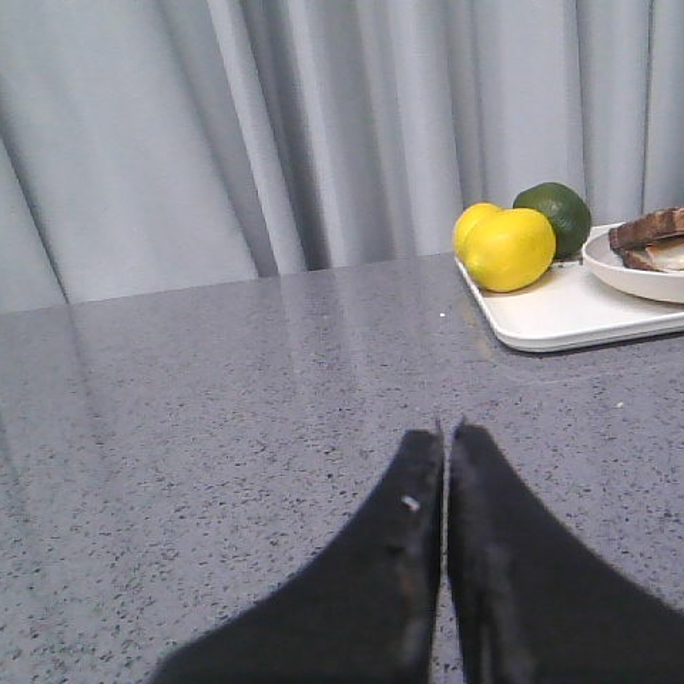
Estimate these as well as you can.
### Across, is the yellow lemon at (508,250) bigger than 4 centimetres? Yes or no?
Yes.

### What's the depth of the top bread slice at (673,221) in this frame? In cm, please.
47.8 centimetres.

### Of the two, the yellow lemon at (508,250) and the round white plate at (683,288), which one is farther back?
The yellow lemon.

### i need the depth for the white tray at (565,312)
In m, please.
0.495 metres.

